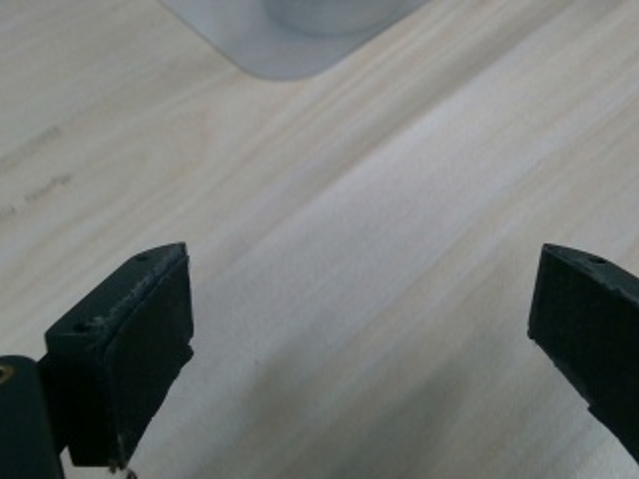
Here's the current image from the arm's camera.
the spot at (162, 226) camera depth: 15.5 cm
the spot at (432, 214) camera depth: 14.8 cm
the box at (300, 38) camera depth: 19.3 cm
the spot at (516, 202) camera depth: 14.7 cm
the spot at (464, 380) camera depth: 12.3 cm
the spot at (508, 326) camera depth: 12.9 cm
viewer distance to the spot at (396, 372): 12.6 cm
